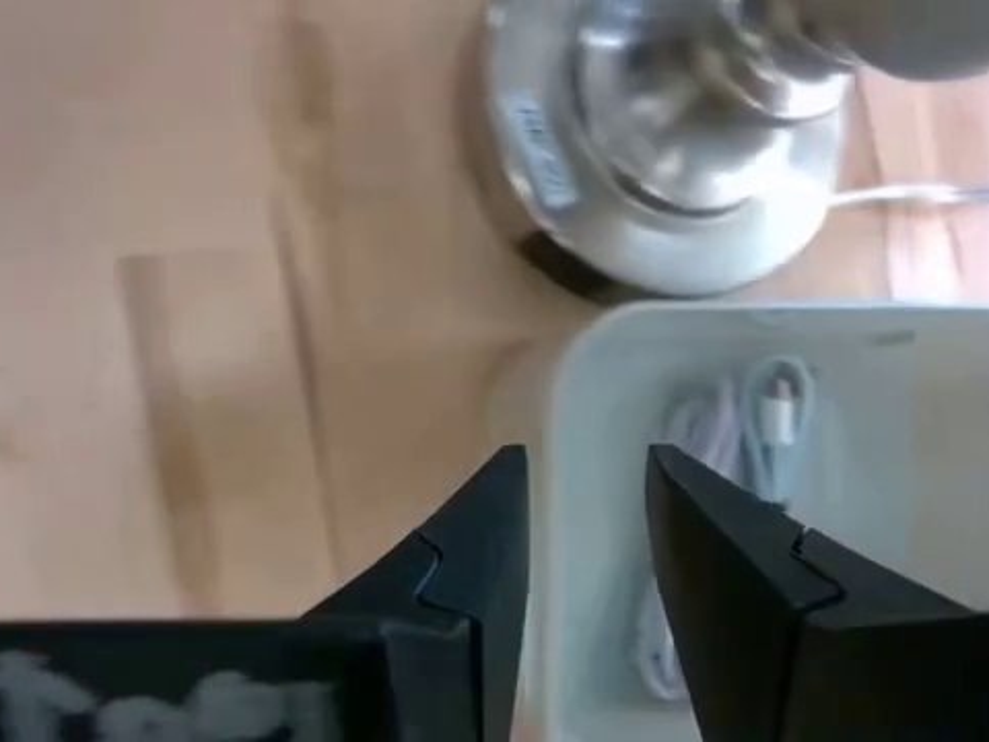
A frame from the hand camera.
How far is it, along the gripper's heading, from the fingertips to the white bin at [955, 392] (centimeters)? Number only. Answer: 13.4
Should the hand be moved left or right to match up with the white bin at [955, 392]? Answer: right
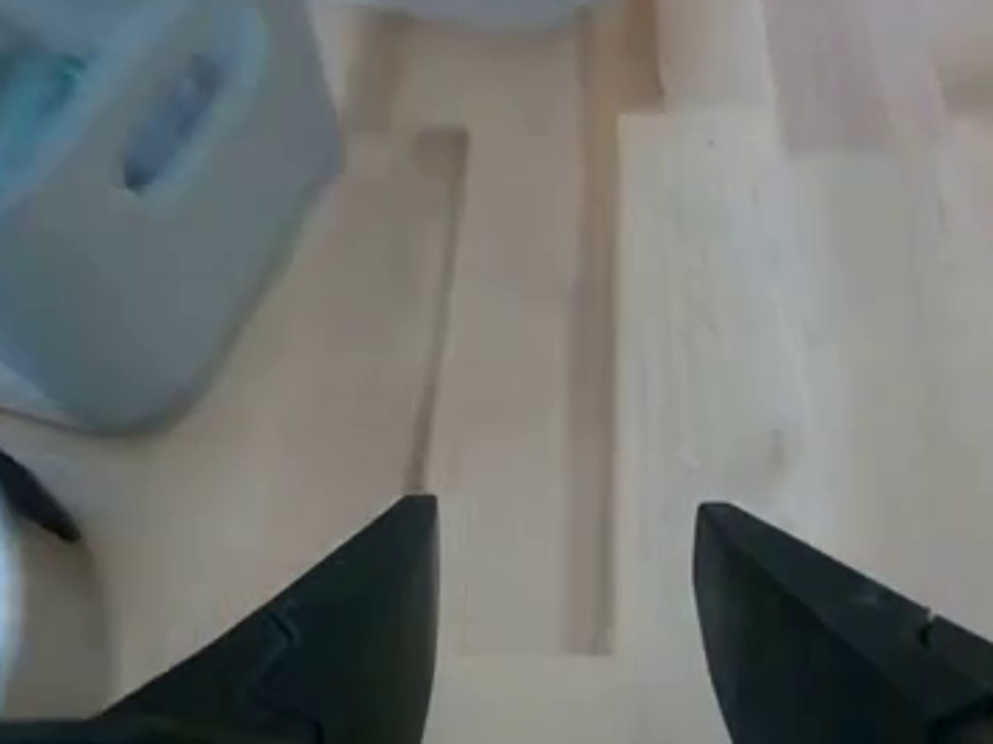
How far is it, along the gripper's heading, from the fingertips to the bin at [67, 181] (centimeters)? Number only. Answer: 7.4
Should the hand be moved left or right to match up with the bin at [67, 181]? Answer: left
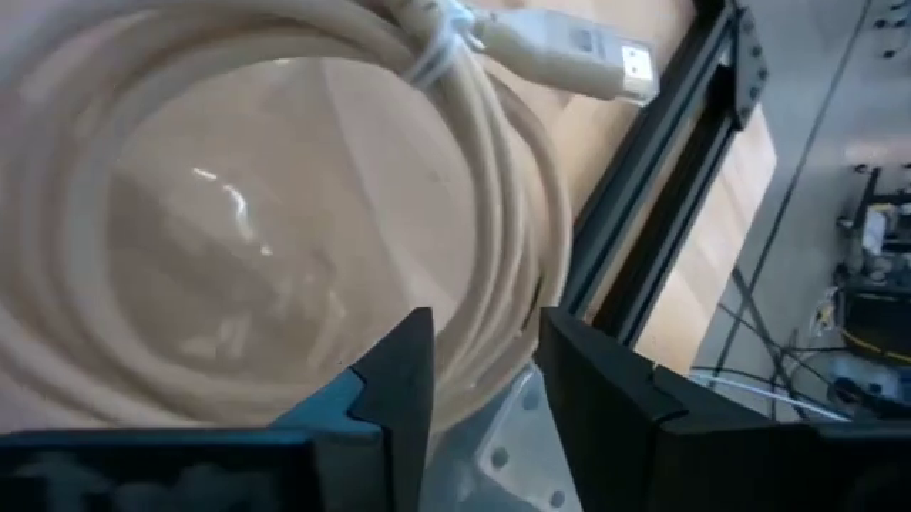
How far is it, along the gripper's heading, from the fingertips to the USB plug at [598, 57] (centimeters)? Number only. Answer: 3.5
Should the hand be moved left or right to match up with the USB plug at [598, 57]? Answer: right
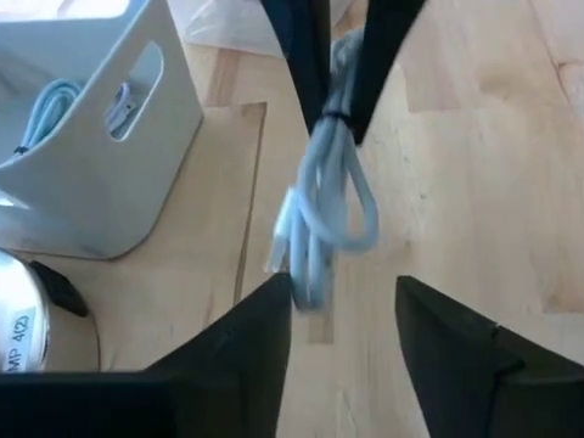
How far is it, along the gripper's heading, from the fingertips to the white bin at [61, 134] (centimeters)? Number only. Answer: 4.7
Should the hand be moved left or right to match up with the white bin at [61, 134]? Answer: left
